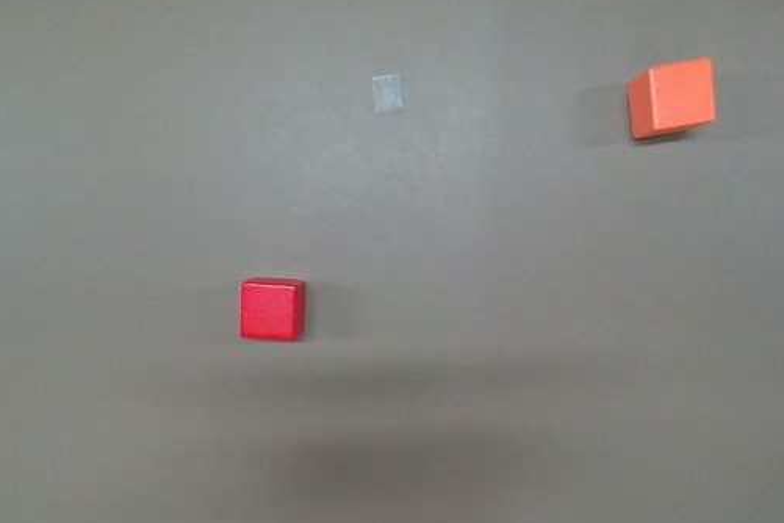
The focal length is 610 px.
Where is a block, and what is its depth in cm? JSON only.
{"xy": [670, 96], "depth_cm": 48.2}
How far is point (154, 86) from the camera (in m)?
0.537
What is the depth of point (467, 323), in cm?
56.3
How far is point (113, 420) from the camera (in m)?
0.592
